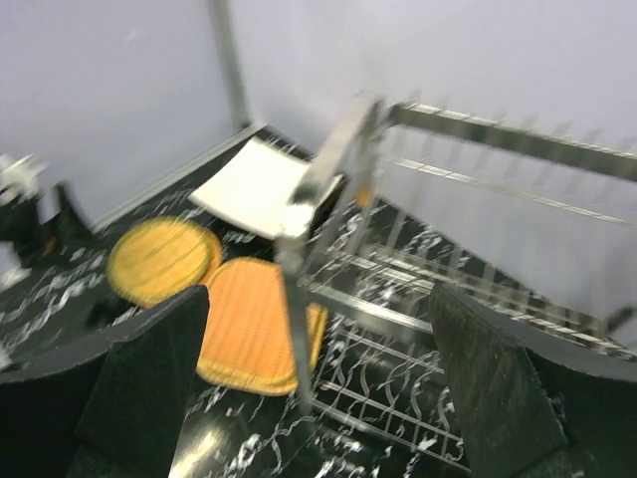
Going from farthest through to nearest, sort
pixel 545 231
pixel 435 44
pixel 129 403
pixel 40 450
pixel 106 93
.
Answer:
pixel 106 93 → pixel 545 231 → pixel 435 44 → pixel 129 403 → pixel 40 450

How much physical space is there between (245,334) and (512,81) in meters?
0.53

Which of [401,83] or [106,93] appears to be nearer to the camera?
[401,83]

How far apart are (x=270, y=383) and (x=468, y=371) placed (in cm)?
50.8

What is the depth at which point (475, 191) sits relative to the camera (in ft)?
2.16

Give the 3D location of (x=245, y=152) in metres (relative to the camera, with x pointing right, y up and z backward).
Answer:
(-0.167, 0.196, -0.844)

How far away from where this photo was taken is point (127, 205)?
2.771ft

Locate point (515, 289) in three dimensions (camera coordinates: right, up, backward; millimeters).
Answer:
(351, -84, -706)

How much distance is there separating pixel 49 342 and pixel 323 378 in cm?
47.1

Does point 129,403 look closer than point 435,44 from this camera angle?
Yes

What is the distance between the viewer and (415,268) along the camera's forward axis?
71.1cm

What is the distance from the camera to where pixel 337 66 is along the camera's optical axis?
27.47 inches

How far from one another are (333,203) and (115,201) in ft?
1.62

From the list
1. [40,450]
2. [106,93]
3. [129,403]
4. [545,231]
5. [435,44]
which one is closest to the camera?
[40,450]

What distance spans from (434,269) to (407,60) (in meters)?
0.36

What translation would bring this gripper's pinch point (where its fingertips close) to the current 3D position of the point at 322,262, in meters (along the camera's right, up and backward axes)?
(0.002, 0.004, -0.173)

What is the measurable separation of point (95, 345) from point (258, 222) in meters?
0.65

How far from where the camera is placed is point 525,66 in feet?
1.58

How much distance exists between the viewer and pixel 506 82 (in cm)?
51.0

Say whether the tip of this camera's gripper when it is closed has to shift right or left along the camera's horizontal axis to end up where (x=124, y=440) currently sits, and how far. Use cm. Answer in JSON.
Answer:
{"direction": "left", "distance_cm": 4.3}

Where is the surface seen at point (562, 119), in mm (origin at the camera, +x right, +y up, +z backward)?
(305, 158, -490)

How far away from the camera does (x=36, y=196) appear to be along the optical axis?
56.9 centimetres

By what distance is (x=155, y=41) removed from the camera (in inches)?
29.85

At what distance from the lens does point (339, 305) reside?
0.957ft

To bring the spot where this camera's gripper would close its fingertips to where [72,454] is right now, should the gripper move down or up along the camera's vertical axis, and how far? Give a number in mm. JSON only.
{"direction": "down", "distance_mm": 19}

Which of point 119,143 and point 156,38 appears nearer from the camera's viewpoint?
point 156,38

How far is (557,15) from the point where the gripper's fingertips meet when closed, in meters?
0.47
